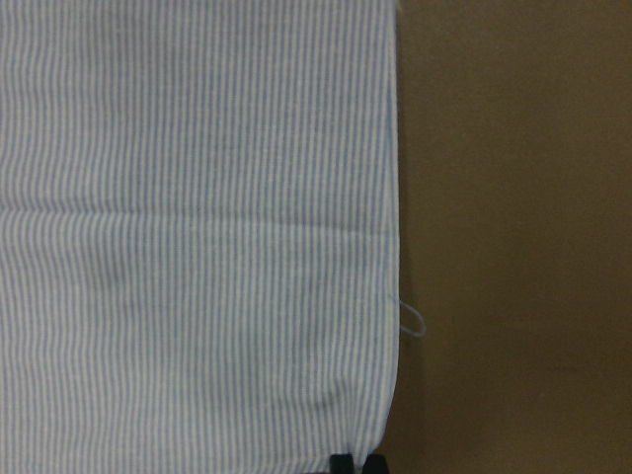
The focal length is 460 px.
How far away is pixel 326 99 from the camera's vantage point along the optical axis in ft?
0.50

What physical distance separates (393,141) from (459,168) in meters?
0.02

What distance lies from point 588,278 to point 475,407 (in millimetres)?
58

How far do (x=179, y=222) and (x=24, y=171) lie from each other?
54mm

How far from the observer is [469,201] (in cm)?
15.3

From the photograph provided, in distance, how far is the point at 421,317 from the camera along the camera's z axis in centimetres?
15.6

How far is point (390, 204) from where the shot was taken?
0.500ft

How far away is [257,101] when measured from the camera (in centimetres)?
15.2

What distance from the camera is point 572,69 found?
0.494 ft

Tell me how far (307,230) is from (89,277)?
0.08m

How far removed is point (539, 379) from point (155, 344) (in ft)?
0.43

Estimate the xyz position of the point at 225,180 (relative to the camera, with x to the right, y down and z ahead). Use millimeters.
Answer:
(-31, -19, 154)

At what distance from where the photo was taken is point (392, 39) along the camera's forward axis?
150 millimetres

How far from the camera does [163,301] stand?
15.7cm

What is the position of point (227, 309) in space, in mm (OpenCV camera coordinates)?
(-31, 25, 156)

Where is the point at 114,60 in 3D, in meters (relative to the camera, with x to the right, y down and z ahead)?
(-0.068, -0.058, 0.152)

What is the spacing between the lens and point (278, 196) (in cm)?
15.4

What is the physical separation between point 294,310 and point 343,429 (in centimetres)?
4.4
